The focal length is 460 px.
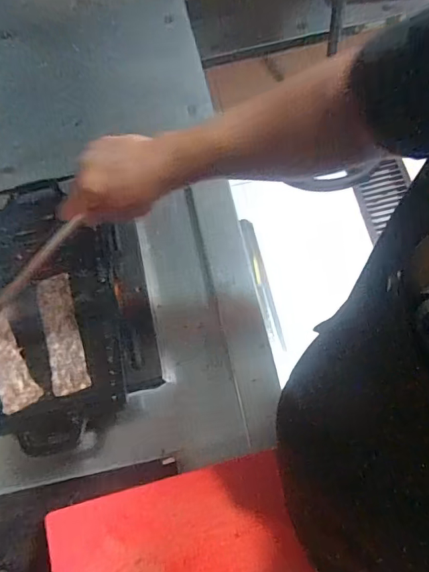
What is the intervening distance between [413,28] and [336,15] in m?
0.294

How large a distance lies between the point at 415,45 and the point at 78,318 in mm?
1645

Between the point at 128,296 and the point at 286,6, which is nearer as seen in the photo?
the point at 128,296

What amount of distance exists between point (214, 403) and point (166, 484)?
14.0cm

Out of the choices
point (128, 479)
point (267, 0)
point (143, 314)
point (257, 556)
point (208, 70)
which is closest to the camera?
point (257, 556)

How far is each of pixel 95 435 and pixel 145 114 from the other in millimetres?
1416

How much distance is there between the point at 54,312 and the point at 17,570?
347 millimetres

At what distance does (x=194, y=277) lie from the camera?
751mm

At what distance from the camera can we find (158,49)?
1.617 m

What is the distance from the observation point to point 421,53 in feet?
5.701

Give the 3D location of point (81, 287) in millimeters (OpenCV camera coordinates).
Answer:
(-199, 5, 694)

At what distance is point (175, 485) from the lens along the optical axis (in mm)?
570

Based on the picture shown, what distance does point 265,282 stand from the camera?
0.865 metres

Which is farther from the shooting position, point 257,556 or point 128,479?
point 128,479

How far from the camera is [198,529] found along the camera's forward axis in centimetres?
54.5

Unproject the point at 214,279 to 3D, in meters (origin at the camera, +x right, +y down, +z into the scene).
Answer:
(0.000, -0.008, 0.747)

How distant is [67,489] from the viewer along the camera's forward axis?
604 mm

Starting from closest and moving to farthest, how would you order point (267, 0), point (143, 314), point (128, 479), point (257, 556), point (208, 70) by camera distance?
point (257, 556) < point (128, 479) < point (143, 314) < point (267, 0) < point (208, 70)

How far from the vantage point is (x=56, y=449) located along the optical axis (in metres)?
0.638

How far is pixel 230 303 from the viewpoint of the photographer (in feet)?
2.383

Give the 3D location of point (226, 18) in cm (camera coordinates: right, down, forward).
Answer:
(4.3, -85.1, 158.9)

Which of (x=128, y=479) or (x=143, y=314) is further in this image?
(x=143, y=314)

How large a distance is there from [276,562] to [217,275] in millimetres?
428
